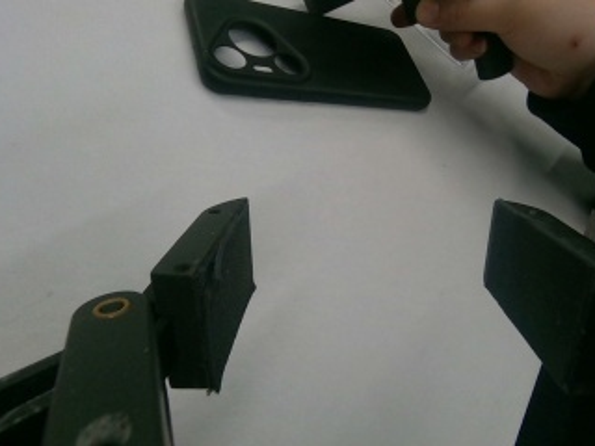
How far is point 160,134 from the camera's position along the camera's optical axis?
0.199 m

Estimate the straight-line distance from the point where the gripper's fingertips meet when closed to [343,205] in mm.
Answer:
109

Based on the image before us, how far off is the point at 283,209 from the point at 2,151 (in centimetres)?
11.7

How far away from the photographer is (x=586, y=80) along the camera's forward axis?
256 mm

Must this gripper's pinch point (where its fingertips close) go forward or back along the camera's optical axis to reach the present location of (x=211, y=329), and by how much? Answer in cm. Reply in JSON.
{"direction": "back", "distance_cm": 3.4}

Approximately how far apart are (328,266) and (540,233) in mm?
120

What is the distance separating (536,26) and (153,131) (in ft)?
0.761

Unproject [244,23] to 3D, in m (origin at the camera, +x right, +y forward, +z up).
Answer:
(-0.032, 0.249, 0.122)

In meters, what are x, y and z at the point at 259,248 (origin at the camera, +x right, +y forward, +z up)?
(-0.017, 0.188, -0.012)

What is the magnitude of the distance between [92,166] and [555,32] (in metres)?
0.270

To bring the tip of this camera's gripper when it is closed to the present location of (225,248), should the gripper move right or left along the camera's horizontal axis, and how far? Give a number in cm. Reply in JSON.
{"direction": "left", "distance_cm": 3.4}

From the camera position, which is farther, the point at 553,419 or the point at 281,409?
the point at 553,419

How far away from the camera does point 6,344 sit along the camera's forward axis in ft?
0.453

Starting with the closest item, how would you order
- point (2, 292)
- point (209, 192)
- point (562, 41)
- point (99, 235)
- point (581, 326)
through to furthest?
1. point (581, 326)
2. point (2, 292)
3. point (99, 235)
4. point (209, 192)
5. point (562, 41)

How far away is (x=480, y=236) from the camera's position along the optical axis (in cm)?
24.7

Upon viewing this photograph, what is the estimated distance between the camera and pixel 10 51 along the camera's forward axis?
0.192 metres

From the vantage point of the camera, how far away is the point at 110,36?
0.217 metres

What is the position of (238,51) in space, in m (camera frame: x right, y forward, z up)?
(-0.034, 0.240, 0.101)

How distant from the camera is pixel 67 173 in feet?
0.569

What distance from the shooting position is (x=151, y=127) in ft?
0.653

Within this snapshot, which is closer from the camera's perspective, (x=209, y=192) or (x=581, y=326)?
(x=581, y=326)

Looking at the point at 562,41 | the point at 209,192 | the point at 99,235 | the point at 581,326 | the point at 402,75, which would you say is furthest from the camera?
the point at 402,75

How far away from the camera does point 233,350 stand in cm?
16.2

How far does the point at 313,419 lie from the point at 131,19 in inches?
8.82

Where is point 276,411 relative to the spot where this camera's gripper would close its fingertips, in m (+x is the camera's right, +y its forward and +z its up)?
(-0.027, 0.046, -0.071)

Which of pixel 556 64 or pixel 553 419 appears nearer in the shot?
pixel 553 419

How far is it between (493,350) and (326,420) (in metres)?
0.105
